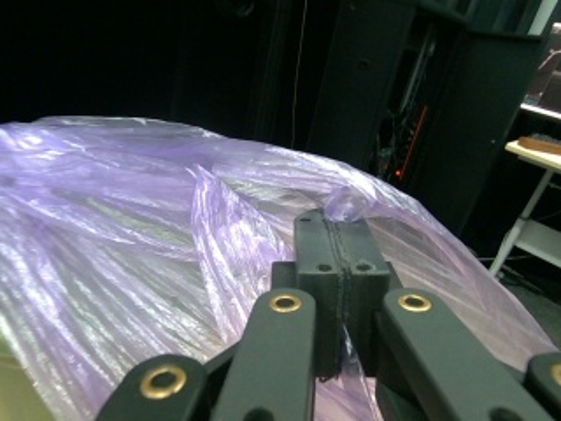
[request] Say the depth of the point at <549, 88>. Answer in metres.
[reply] About 1.55 metres.
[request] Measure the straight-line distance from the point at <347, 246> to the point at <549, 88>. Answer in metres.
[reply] The distance is about 1.91 metres.
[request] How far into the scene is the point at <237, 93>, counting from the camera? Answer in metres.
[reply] Maybe 1.63 metres.
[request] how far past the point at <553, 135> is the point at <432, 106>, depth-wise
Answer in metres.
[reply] I'd say 0.41 metres.
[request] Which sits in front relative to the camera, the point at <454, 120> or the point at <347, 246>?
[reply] The point at <347, 246> is nearer.
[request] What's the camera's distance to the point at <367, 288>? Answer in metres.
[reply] Around 0.08 metres.
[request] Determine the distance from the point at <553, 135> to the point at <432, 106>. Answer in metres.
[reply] Just about 0.59 metres.
